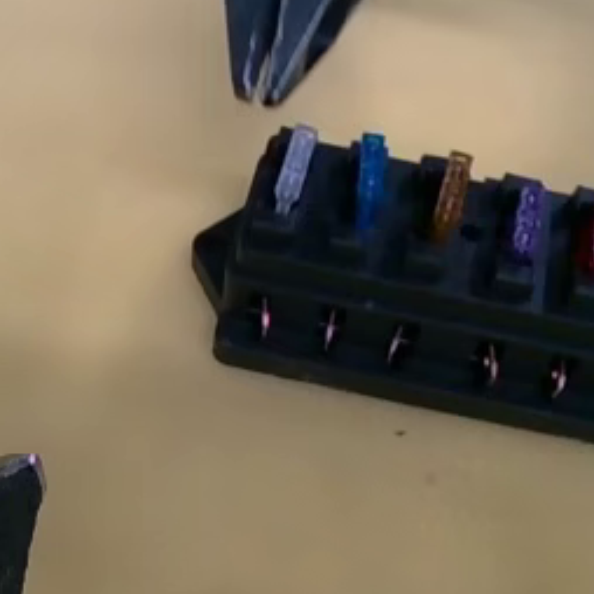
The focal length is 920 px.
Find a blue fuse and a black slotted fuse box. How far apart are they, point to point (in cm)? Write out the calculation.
Blue fuse: pixel (305, 136), depth ~ 20.2 cm
Black slotted fuse box: pixel (508, 300), depth ~ 19.0 cm
Offset in the image plane ~ 5.6 cm
Depth offset = 20.2 - 19.0 = 1.2 cm
Distance = sqrt(offset in the image plane**2 + depth offset**2) = sqrt(5.6**2 + 1.2**2) = 5.7 cm
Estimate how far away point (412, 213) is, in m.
0.202
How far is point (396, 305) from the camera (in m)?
0.194
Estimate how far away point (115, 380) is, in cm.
21.1
